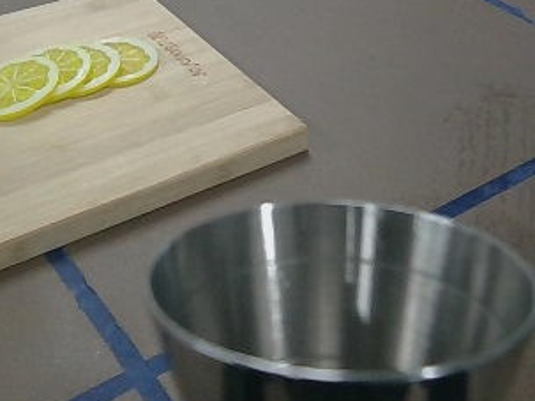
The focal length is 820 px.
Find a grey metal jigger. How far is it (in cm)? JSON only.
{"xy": [345, 338], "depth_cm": 13.5}
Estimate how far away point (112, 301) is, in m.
0.387
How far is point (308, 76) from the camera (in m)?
0.556
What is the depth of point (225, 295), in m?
0.127
